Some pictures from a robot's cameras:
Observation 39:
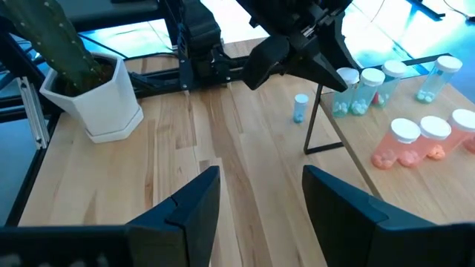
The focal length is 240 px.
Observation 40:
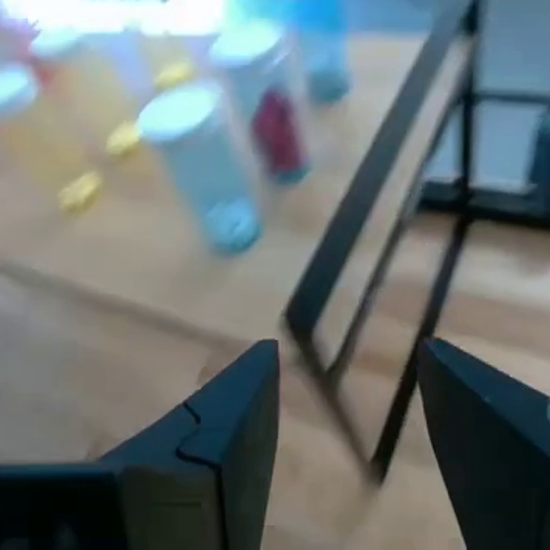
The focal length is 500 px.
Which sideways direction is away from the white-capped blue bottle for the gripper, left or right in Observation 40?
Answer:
right
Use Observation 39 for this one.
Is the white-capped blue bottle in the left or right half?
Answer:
right
